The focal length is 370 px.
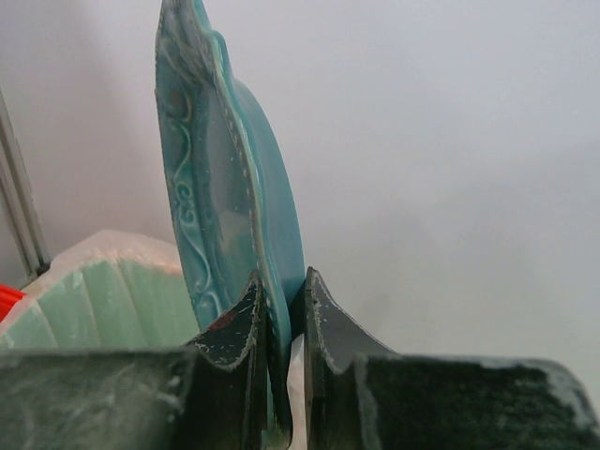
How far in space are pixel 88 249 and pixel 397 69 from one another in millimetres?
331

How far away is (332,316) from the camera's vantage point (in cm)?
9.6

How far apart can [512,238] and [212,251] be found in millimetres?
313

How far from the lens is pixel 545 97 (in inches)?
12.28

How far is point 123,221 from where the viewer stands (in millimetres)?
557

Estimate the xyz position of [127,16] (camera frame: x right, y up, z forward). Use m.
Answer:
(-0.185, 0.226, 0.388)

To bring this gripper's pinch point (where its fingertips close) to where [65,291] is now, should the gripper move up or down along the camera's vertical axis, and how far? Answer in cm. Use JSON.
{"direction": "down", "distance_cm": 3.3}

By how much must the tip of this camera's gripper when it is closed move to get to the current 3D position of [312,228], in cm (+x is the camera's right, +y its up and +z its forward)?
(1.9, 2.0, 30.6)

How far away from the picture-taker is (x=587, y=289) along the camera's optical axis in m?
0.385

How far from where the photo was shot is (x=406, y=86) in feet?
1.121

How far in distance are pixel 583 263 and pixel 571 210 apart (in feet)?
0.213

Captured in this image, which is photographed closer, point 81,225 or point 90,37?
point 90,37

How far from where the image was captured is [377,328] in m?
0.508

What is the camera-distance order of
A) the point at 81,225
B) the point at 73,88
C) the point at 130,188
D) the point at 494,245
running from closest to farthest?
the point at 494,245, the point at 73,88, the point at 130,188, the point at 81,225

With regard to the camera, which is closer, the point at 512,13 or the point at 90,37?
the point at 512,13

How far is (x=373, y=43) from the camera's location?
33.3cm

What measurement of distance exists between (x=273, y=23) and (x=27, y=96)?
36.5cm

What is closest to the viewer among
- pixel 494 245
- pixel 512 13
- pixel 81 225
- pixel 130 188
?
pixel 512 13

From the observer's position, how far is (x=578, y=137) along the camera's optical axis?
31.9 cm

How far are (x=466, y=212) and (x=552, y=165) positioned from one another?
0.086 meters

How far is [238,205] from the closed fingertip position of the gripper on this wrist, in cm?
8.1

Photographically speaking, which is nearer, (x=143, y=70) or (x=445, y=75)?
(x=445, y=75)

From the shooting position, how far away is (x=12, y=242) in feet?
2.016

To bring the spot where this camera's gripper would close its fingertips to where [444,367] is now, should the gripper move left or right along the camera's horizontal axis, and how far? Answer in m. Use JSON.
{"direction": "right", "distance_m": 0.017}

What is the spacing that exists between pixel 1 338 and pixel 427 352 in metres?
0.469

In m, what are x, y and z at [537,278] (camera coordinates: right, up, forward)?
(0.259, -0.055, 0.396)

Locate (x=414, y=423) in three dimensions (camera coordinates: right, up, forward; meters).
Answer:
(0.009, -0.016, 0.030)
